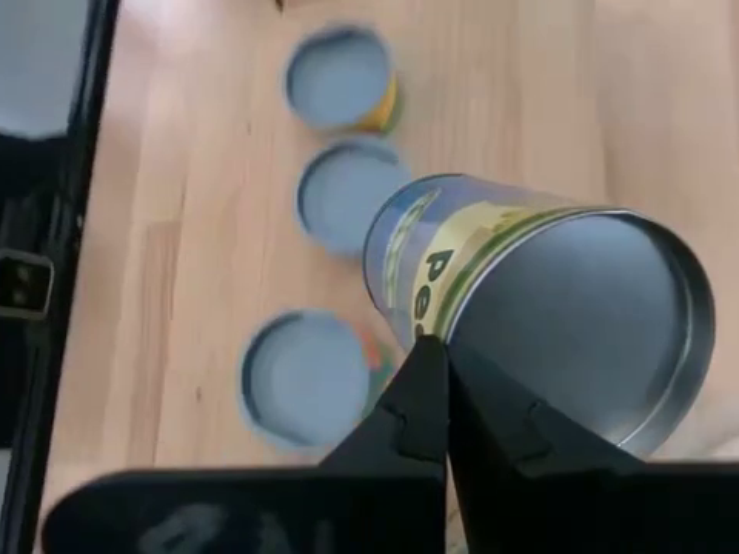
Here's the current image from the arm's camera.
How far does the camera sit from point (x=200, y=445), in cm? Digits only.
35

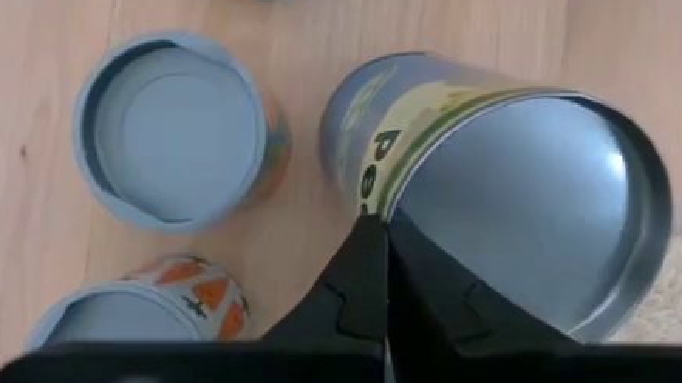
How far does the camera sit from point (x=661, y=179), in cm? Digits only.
12

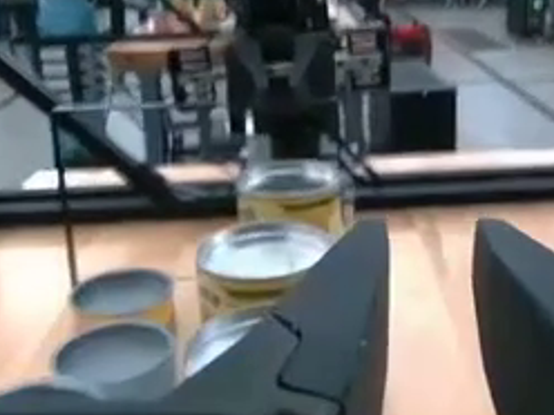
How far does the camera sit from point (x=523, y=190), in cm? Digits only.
79

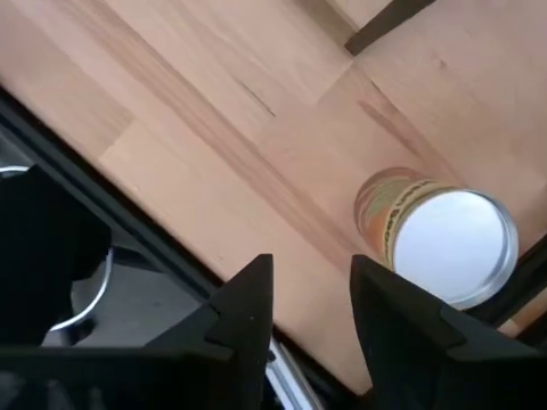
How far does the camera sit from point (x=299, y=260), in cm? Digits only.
29

